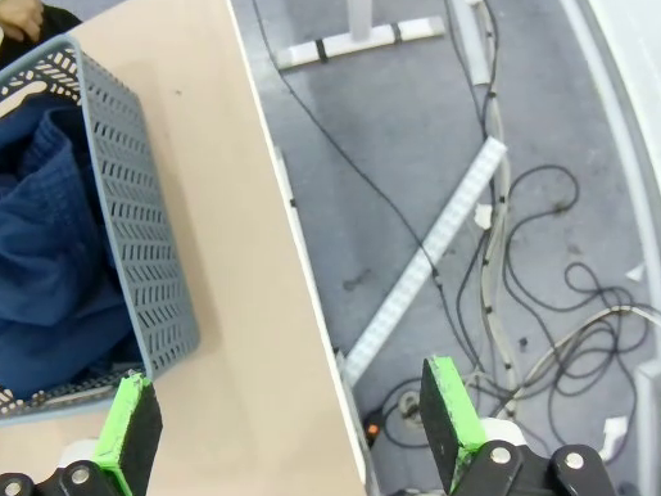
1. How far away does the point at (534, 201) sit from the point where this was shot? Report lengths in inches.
49.2
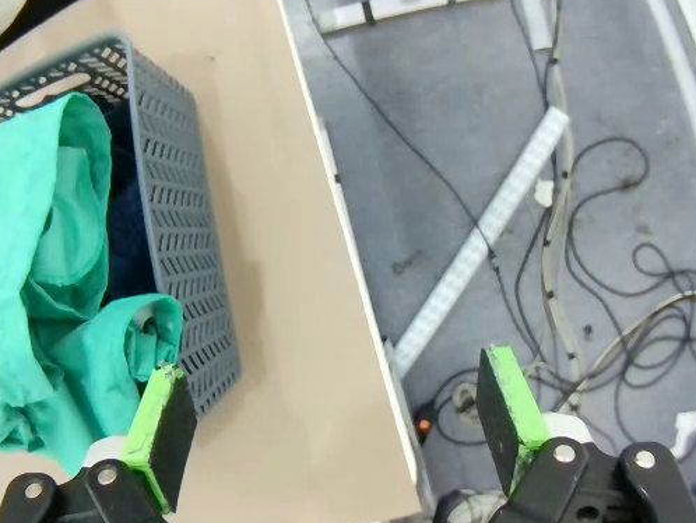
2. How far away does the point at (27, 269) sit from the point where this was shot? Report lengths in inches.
9.5
